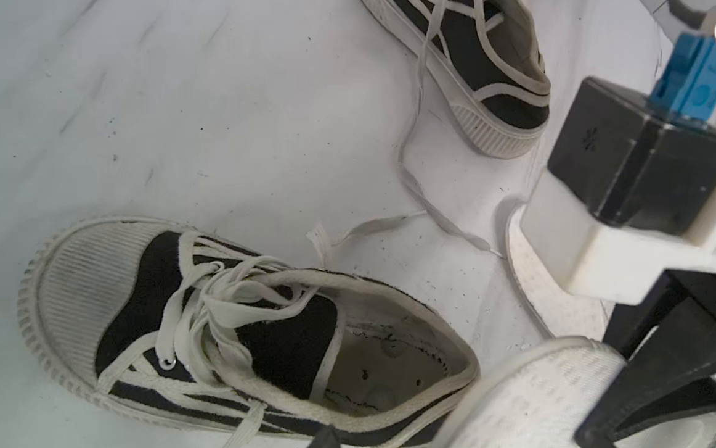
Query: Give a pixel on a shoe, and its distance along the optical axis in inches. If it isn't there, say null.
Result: x=224, y=336, 7.9 in
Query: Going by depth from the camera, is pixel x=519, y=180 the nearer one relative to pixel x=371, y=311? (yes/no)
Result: no
